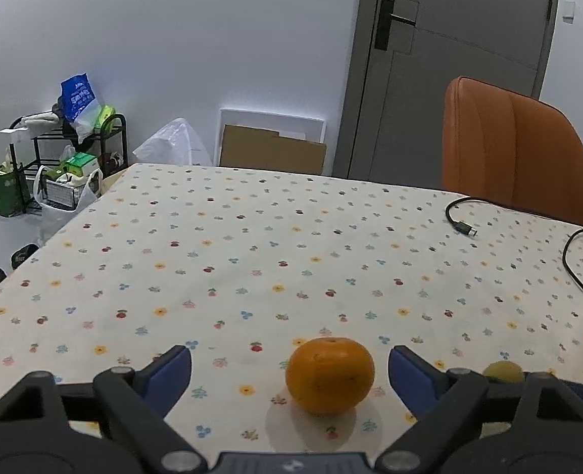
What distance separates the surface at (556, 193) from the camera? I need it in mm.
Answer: ~613 mm
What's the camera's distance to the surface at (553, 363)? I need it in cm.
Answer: ~21.3 cm
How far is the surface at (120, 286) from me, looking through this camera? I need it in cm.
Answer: ~24.2 cm
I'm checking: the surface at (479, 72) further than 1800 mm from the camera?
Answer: No
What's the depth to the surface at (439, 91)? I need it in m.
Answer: ~1.461 m
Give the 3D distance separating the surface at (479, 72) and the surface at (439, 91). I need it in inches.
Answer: ~8.6 in
